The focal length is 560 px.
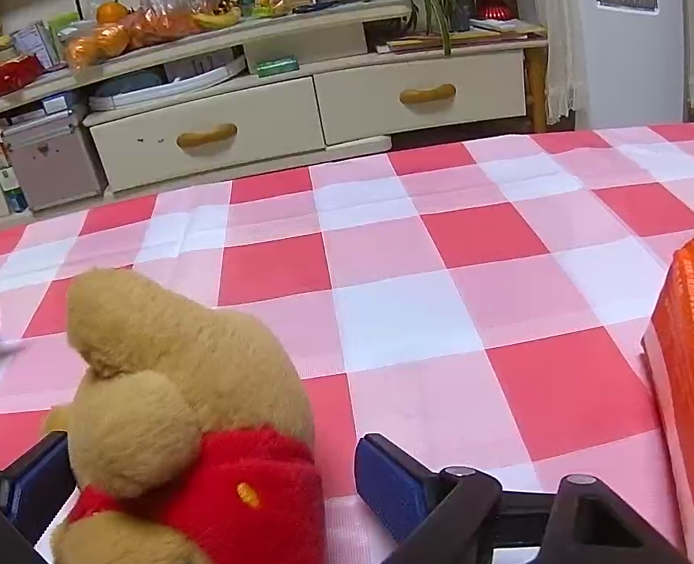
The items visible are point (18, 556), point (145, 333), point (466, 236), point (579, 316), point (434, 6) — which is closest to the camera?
point (18, 556)

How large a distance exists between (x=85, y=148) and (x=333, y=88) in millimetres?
561

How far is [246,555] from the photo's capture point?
0.104 metres

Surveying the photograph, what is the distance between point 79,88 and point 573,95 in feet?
3.757

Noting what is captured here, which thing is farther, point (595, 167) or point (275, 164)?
point (275, 164)

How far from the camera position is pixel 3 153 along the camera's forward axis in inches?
43.09

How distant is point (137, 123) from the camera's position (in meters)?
1.126

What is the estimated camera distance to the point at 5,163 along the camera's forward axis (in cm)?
110.9

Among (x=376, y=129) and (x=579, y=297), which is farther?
(x=376, y=129)

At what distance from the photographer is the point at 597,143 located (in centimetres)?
42.4

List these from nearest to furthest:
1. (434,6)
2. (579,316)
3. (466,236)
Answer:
1. (579,316)
2. (466,236)
3. (434,6)

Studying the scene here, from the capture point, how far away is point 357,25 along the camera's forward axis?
45.73 inches

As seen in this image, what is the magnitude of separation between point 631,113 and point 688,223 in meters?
1.060

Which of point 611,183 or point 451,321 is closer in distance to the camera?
point 451,321

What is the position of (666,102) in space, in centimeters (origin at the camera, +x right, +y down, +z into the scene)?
(78.8, -43.5, 114.8)

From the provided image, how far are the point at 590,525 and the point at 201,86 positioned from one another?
1.213m

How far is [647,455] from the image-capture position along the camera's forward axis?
0.611 ft

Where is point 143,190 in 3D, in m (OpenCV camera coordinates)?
(-0.455, -0.215, 1.209)

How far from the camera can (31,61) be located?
1.032 metres

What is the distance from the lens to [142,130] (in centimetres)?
113.5

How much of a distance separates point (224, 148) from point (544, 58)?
2.626ft

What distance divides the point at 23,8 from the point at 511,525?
5.100 ft

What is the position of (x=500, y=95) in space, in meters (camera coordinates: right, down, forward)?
(0.383, -0.448, 1.274)
